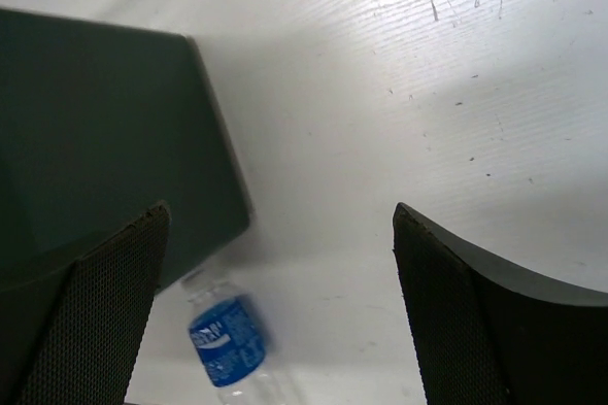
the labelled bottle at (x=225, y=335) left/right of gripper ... left
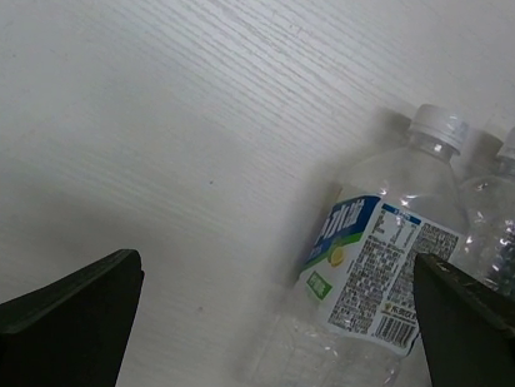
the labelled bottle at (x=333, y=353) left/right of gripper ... right
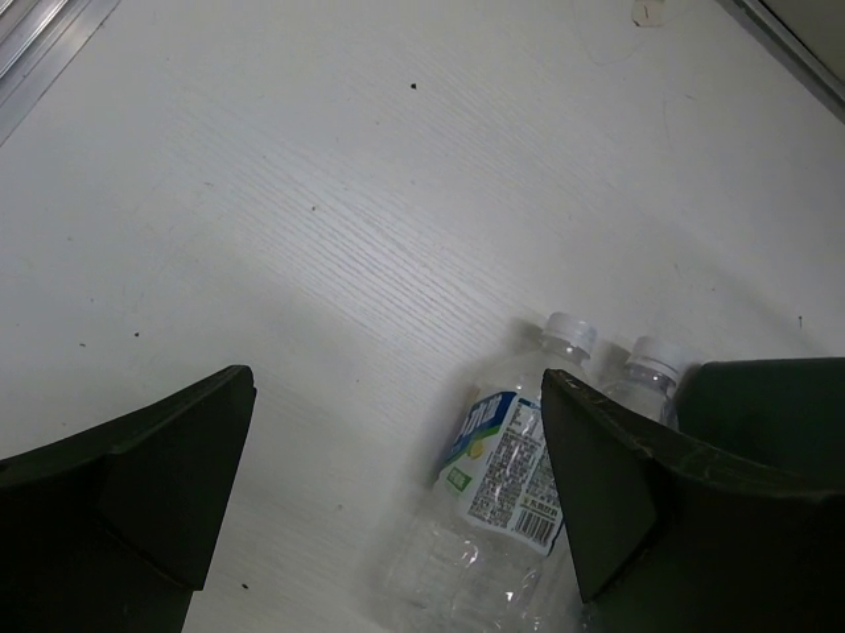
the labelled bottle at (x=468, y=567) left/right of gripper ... right
